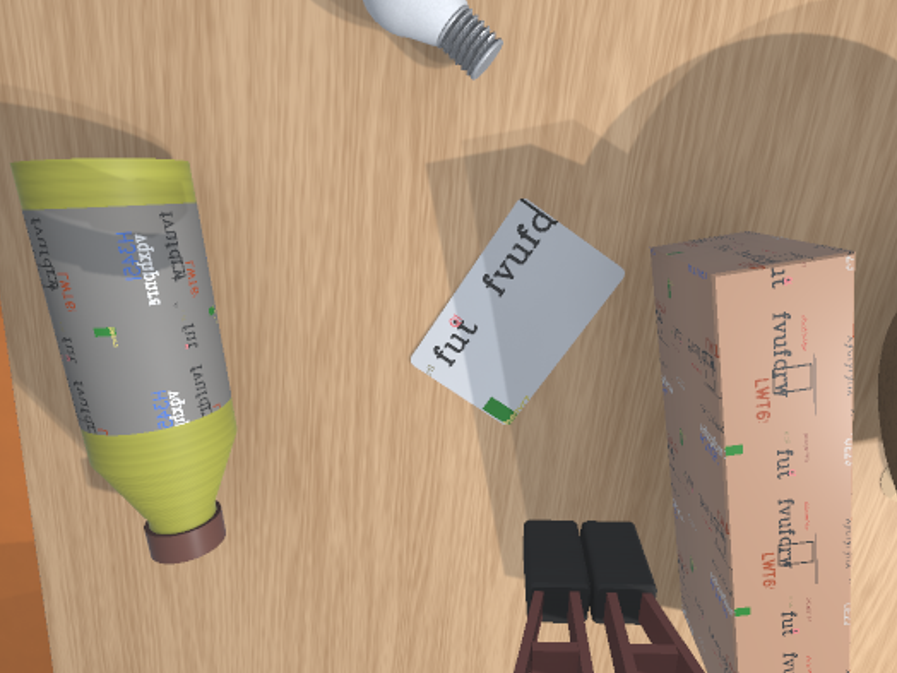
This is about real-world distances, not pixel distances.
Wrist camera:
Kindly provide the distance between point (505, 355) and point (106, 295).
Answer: Approximately 6 in.
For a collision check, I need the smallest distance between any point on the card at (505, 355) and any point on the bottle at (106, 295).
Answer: Approximately 3 in.
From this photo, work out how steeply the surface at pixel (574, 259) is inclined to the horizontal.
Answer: Approximately 0°.
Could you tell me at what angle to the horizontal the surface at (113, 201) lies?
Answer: Approximately 35°.
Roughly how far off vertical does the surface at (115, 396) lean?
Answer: Approximately 82°.
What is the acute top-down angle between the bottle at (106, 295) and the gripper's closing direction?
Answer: Approximately 87°.
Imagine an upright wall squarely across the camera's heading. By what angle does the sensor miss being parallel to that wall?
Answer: Approximately 74°.
